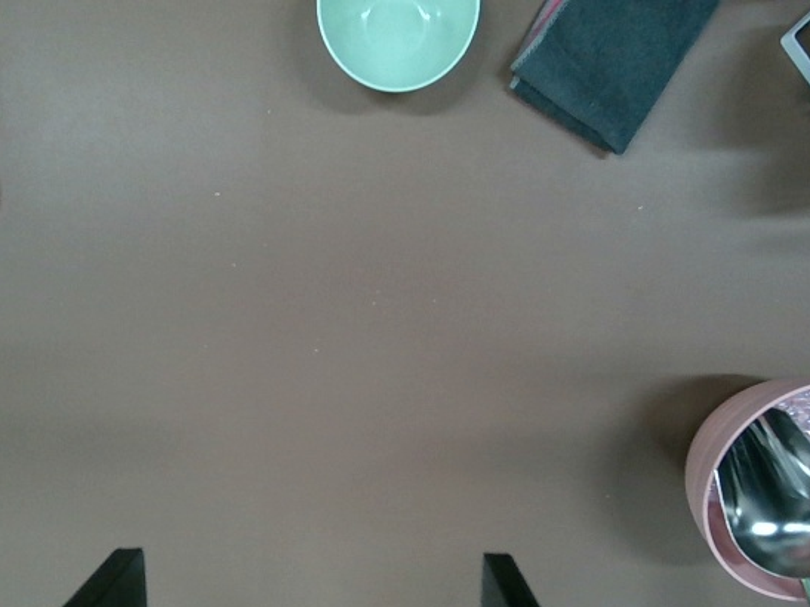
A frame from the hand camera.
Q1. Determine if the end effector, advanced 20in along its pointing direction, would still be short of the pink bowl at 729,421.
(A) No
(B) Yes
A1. A

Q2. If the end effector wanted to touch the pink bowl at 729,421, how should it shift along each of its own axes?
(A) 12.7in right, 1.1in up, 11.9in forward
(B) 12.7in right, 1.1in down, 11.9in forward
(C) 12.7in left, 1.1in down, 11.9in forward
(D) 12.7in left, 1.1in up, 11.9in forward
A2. B

